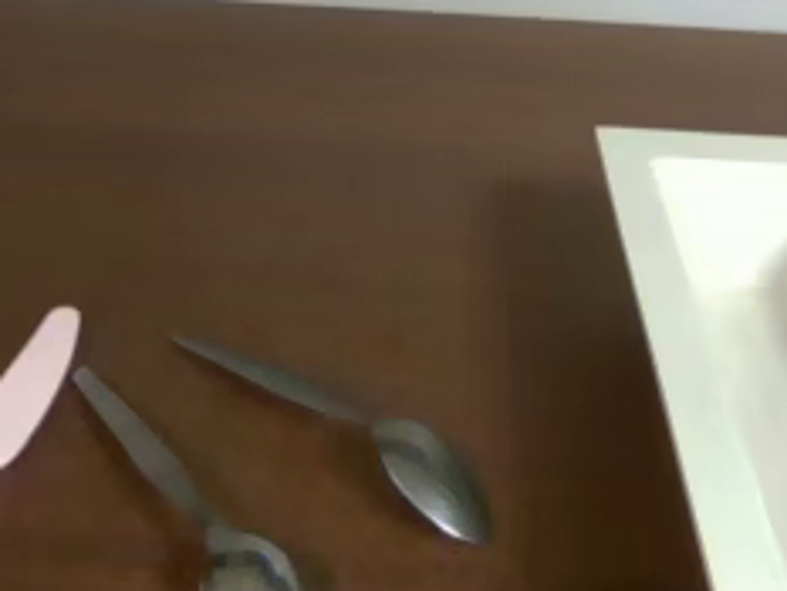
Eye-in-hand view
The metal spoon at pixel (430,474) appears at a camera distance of 31.4 centimetres.
